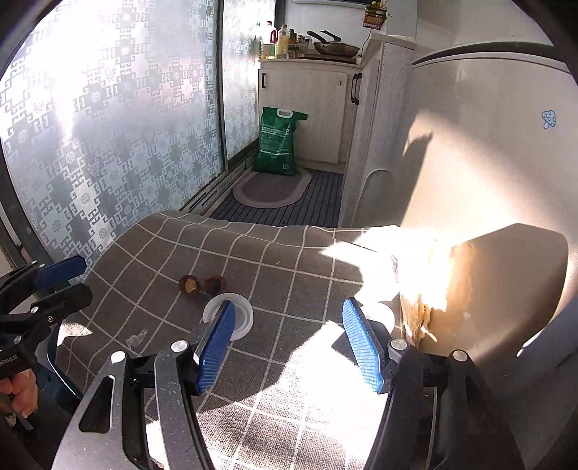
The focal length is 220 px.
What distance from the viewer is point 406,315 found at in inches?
5.96

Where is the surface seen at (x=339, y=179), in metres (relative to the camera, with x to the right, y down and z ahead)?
(0.315, -0.402, 1.320)

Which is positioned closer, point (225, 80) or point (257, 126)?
point (225, 80)

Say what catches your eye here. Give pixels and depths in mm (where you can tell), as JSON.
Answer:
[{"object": "small clear wrapper scrap", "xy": [136, 338]}, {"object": "white plastic cap", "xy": [242, 318], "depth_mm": 165}, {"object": "lace-covered box", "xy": [414, 313]}, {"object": "teal bin", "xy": [60, 376]}, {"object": "grey checked cloth", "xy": [289, 268], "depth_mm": 198}]

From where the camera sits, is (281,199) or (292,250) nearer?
(292,250)

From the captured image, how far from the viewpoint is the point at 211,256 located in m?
0.21

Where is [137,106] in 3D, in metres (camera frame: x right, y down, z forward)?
(-0.439, -0.398, 0.435)

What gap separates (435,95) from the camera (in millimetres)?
165

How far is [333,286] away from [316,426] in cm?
11.6

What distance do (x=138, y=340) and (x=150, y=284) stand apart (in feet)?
0.19

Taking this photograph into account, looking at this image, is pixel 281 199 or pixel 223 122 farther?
pixel 281 199

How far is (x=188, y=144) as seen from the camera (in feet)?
2.42

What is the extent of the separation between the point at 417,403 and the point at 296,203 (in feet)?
3.58

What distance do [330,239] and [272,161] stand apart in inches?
45.83

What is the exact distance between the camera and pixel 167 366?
6.1 centimetres

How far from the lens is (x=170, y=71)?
48.9cm

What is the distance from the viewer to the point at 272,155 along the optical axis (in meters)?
1.25

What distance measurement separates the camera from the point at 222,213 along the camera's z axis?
1.02 meters
